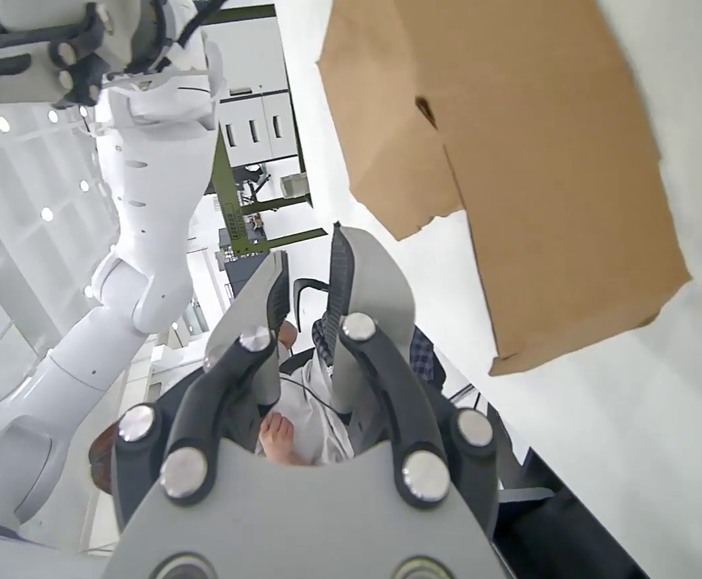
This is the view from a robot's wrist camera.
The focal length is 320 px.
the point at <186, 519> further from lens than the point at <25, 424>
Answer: No.
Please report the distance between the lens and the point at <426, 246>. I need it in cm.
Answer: Around 27.1 cm.
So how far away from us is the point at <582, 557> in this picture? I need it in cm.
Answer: Around 49.9 cm.
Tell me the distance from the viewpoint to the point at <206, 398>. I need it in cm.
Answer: Around 7.2 cm.
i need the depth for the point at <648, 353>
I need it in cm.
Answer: Around 13.7 cm.
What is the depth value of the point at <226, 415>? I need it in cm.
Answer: Around 7.2 cm.
